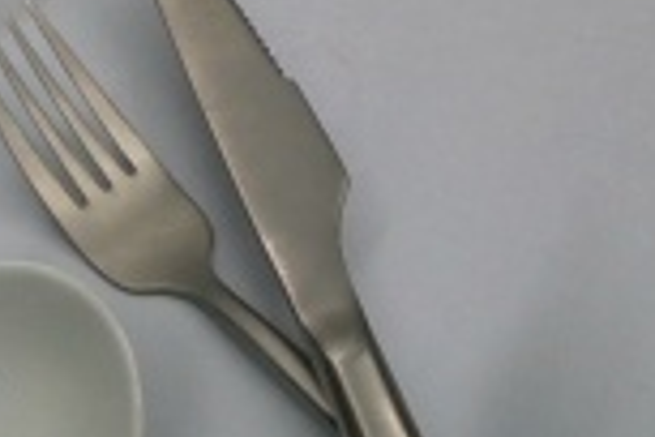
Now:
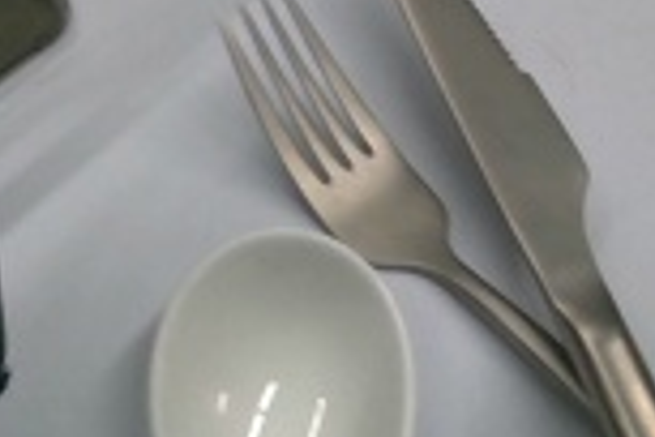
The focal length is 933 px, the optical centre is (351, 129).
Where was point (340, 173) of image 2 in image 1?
[98, 195]
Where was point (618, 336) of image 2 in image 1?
[367, 350]
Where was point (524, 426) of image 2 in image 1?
out of view
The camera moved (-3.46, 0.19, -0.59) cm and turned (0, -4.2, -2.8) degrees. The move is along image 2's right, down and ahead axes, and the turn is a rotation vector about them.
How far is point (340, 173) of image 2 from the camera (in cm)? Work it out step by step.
Same point in image 1: (98, 195)
Lens distortion: small
Corrected for the turn = (98, 195) rotated by (0, 4.2, 2.8) degrees = (167, 183)
Shift in x = 167 − 340 = -173 px
Pixels from centre = 167 − 351 = -184 px
Depth = (focal length × move right − pixels from centre × move ahead) / shift = (933 × (-3.46) − (-184) × (-0.59)) / (-173) = (-3228.18 − 108.56) / (-173) = -3336.74 / (-173) = 19.3 cm
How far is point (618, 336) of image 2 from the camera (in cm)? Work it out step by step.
Same point in image 1: (367, 350)
Lens distortion: small
Corrected for the turn = (367, 350) rotated by (0, 4.2, 2.8) degrees = (425, 353)
Shift in x = 425 − 618 = -193 px
Pixels from centre = 425 − 351 = 74 px
Depth = (focal length × move right − pixels from centre × move ahead) / shift = (933 × (-3.46) − 74 × (-0.59)) / (-193) = (-3228.18 − (-43.66)) / (-193) = -3184.52 / (-193) = 16.5 cm
